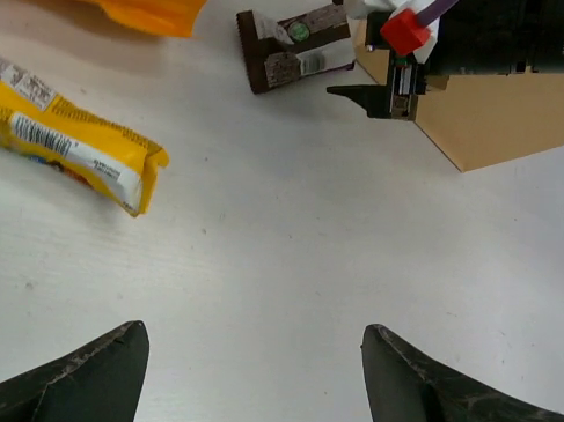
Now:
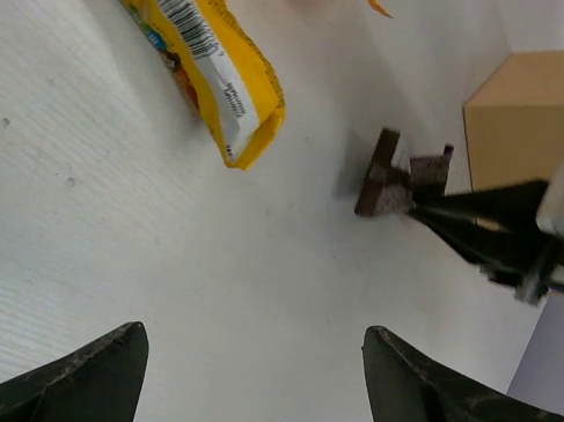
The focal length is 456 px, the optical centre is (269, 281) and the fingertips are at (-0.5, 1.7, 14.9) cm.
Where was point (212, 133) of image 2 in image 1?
[112, 199]
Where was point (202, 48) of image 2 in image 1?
[62, 148]
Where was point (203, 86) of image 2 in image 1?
[84, 171]
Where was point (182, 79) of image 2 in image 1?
[70, 174]
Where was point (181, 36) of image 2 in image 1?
[46, 148]
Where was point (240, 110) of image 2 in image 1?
[114, 173]
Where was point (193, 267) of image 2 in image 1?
[162, 302]
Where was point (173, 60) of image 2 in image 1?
[56, 165]
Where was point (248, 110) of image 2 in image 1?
[121, 170]
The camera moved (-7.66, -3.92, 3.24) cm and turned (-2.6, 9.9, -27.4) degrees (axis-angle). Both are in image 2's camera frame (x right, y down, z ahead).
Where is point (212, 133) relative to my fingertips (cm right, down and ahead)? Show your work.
Same point in image 1: (112, 199)
Lens distortion: small
With the camera's turn undone = (112, 199) rotated by (2.6, -9.9, 27.4) degrees = (85, 84)
Shift in x = 85 - 212 = -127 px
Pixels from centre = 85 - 269 = -184 px
Depth = (focal length * move right - pixels from centre * move ahead) / shift = (456 * (-7.66) - (-184) * 3.24) / (-127) = (-3492.96 - (-596.16)) / (-127) = -2896.8 / (-127) = 22.8 cm
Right of the camera = (x - centre x) * depth / focal length = (212 - 269) * 22.8 / 456 = -2.9 cm
Down from the camera = (y - centre y) * depth / focal length = (133 - 281) * 22.8 / 456 = -7.4 cm
From the fingertips = (right, down, depth) - fingertips = (-2.9, -7.4, 22.8) - (-0.5, 1.7, 14.9) = (-2.4, -9.1, 7.9) cm
Between the fingers? no
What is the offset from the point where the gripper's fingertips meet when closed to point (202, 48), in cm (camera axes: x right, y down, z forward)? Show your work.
Same point in image 1: (62, 148)
Lens distortion: small
With the camera's turn undone = (62, 148) rotated by (2.6, -9.9, 27.4) degrees = (59, 4)
Shift in x = 59 - 202 = -143 px
Pixels from centre = 59 - 269 = -210 px
Depth = (focal length * move right - pixels from centre * move ahead) / shift = (456 * (-7.66) - (-210) * 3.24) / (-143) = (-3492.96 - (-680.4)) / (-143) = -2812.56 / (-143) = 19.7 cm
Right of the camera = (x - centre x) * depth / focal length = (202 - 269) * 19.7 / 456 = -2.9 cm
Down from the camera = (y - centre y) * depth / focal length = (48 - 281) * 19.7 / 456 = -10.1 cm
From the fingertips = (right, down, depth) - fingertips = (-2.9, -10.1, 19.7) - (-0.5, 1.7, 14.9) = (-2.4, -11.8, 4.8) cm
Between the fingers? no
